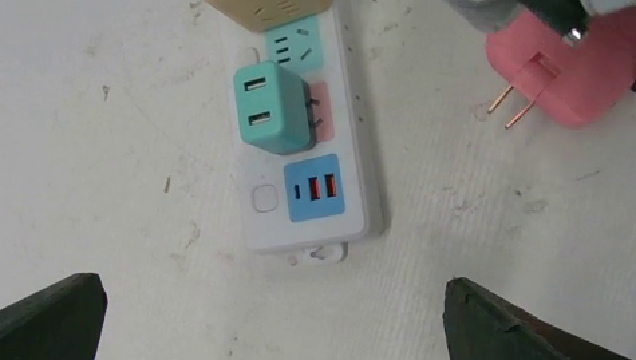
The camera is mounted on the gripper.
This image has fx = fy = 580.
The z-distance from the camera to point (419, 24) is 34.4 cm.
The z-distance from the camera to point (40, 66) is 46.4 cm.
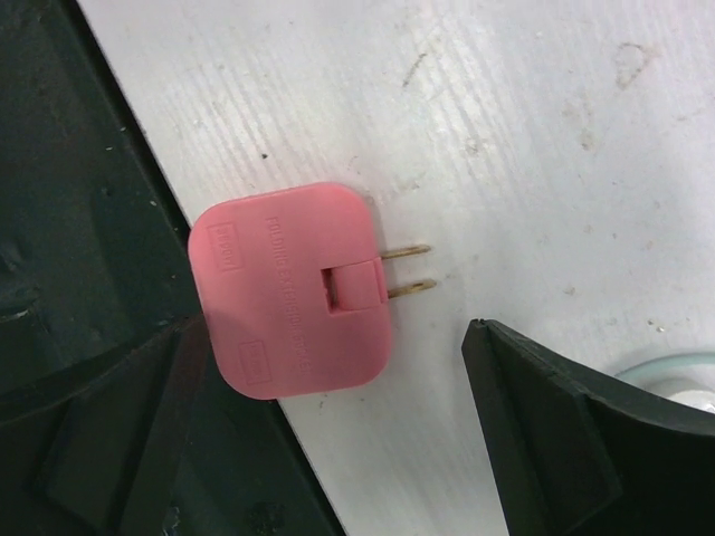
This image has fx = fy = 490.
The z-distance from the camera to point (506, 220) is 15.6 cm.
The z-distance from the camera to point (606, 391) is 8.8 cm.
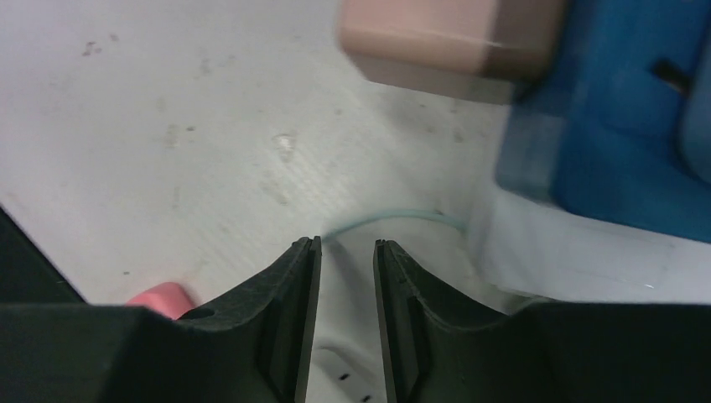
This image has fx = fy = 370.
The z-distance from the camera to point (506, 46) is 7.0 cm.
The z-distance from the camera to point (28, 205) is 20.1 cm.
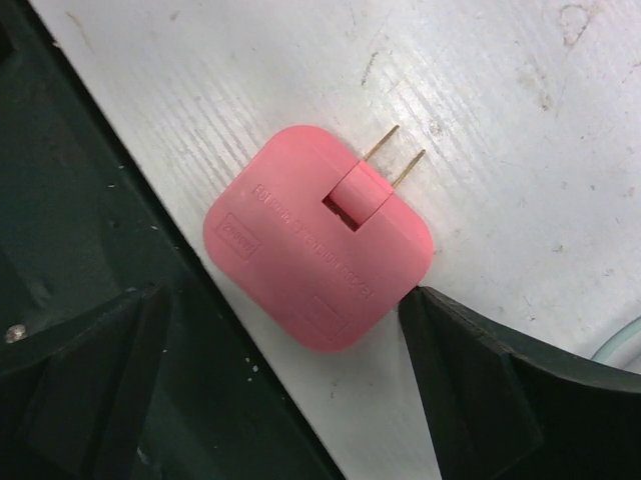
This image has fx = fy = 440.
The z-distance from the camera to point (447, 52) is 14.3 cm.
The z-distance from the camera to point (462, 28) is 14.1 cm.
